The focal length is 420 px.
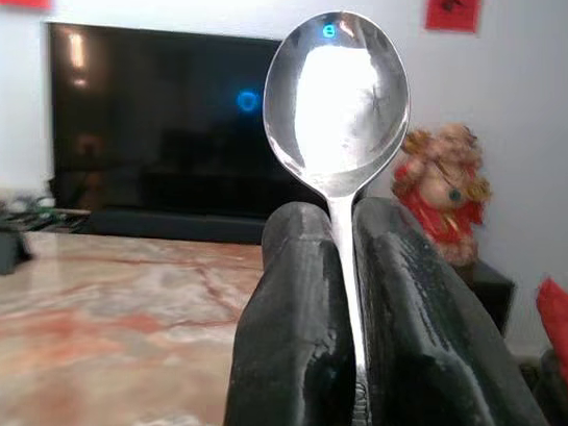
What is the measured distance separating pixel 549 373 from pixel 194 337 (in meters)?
0.80

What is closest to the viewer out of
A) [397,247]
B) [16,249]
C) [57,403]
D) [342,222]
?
[397,247]

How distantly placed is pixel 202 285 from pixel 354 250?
58.3 cm

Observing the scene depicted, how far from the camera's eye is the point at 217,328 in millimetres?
517

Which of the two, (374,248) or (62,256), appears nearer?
(374,248)

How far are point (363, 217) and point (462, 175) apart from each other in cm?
147.2

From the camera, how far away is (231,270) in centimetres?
73.2

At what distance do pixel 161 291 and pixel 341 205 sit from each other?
55.5 cm

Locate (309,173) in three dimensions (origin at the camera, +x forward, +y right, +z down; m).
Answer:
(0.118, 0.007, -0.011)

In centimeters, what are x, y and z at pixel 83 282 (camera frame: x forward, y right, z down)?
(62.8, -30.4, 10.7)

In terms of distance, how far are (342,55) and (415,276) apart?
79 mm

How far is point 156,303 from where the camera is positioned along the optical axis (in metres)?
0.57

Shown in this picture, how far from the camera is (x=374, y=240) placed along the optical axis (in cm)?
7.7

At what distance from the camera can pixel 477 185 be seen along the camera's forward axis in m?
1.43

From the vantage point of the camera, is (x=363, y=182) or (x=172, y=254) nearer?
(x=363, y=182)

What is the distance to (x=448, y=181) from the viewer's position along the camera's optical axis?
1.41 meters

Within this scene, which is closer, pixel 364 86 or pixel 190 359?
pixel 364 86

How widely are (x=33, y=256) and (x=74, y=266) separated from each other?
0.10 metres

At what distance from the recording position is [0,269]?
63.8 cm

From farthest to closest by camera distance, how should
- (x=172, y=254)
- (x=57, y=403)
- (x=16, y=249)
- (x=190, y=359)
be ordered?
(x=172, y=254) > (x=16, y=249) > (x=190, y=359) > (x=57, y=403)

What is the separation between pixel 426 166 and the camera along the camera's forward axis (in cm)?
141.3

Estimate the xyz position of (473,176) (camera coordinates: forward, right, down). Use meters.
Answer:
(1.472, 0.657, -0.125)

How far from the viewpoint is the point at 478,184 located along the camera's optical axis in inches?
56.15
